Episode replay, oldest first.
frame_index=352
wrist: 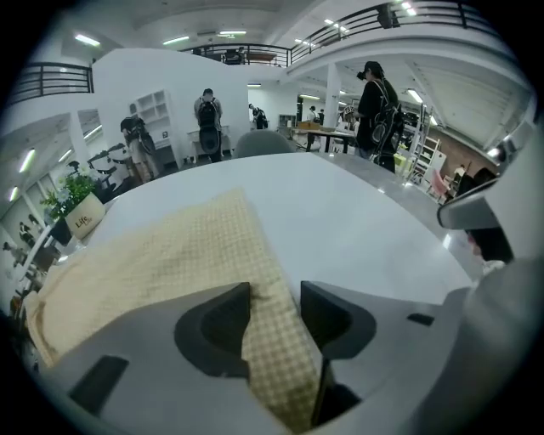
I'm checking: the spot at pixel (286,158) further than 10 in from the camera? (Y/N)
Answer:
Y
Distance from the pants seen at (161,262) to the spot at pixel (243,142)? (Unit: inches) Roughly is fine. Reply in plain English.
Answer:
Best guess: 25 in.
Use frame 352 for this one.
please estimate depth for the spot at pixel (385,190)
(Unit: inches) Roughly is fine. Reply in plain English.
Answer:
Maybe 10 in.
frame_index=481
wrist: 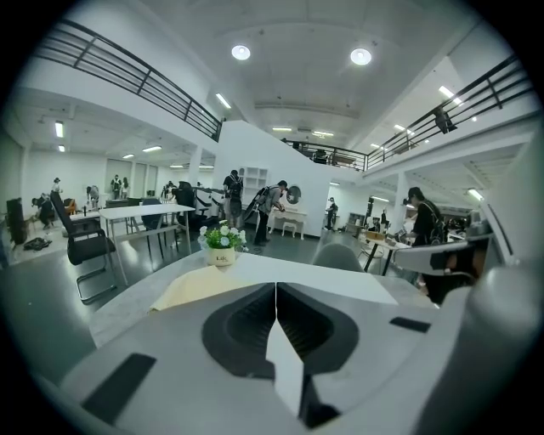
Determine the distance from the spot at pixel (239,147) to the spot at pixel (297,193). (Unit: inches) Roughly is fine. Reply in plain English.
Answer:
Around 99 in, point to point.
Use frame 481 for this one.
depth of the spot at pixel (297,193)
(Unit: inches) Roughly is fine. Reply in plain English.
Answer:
152 in, roughly.
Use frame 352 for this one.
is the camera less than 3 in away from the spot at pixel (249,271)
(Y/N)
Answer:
N
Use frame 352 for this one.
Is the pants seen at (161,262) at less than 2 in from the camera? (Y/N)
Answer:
N
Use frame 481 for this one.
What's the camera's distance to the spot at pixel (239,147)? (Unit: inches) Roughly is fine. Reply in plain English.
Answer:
Estimated at 155 in.
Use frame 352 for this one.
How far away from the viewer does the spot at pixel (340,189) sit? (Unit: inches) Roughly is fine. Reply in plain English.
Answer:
Looks like 10 in.
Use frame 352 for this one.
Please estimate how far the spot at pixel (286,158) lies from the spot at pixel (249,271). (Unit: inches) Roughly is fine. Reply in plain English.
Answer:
Roughly 15 in in a straight line.
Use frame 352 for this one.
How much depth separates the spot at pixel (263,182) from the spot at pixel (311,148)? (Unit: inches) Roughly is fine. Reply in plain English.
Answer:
The gap is 56 in.
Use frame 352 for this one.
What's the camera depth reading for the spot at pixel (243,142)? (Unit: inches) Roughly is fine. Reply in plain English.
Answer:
Estimated at 23 in.
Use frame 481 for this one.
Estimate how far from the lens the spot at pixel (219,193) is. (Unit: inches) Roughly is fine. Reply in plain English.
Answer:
Roughly 150 in from the viewpoint.
